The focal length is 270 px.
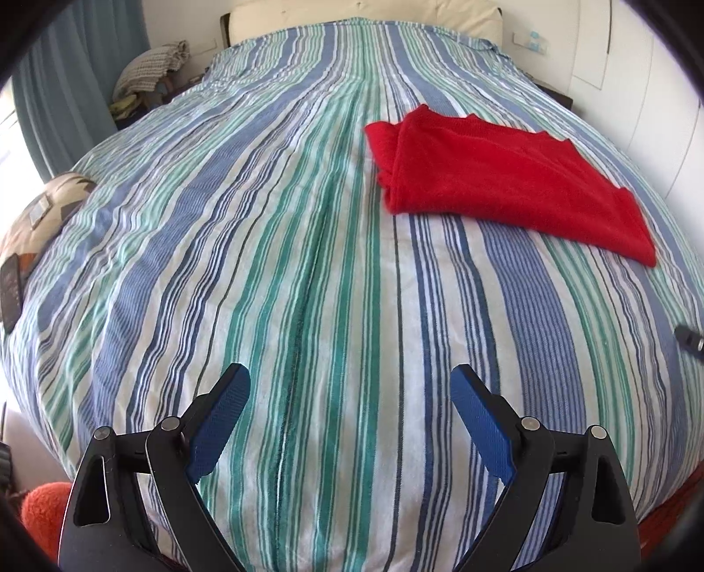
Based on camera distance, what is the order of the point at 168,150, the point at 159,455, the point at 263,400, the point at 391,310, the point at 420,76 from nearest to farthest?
the point at 159,455, the point at 263,400, the point at 391,310, the point at 168,150, the point at 420,76

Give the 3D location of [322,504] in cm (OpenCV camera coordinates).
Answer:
(-1.3, 11.0, 11.0)

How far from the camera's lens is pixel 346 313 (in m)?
0.17

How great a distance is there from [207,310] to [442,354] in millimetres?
162

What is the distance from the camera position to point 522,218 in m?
0.20

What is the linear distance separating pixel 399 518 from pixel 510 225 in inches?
9.44

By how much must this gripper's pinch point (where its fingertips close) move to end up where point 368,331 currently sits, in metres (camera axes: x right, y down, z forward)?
(0.013, -0.012, 0.035)

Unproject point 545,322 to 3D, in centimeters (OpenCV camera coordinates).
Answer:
(14.0, 2.1, 15.5)

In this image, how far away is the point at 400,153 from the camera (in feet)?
0.77

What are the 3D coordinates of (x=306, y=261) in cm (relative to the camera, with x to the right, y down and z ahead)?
(-3.0, -2.4, 20.0)

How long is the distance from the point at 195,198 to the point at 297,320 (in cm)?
21.1

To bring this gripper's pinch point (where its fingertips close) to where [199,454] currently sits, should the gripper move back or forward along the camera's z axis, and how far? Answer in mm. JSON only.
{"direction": "back", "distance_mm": 70}

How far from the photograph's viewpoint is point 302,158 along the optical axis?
28.9cm

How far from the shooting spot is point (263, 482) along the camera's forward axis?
0.12m

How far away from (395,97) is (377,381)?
1.715 feet

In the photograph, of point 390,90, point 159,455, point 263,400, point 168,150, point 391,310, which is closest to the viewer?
point 159,455

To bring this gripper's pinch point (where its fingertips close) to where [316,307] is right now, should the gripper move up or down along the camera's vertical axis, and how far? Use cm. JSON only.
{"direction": "up", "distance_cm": 2.5}

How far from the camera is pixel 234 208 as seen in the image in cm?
24.4

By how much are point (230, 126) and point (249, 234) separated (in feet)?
1.13

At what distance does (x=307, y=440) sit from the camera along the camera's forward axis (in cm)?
13.1

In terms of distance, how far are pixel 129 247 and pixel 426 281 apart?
1.017 ft

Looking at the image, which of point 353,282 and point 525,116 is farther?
point 525,116

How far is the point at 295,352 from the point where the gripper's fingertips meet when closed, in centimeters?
4.3

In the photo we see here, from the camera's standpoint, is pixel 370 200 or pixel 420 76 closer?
pixel 370 200

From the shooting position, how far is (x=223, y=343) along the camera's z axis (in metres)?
0.16

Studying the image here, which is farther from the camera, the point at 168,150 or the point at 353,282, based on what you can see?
the point at 168,150
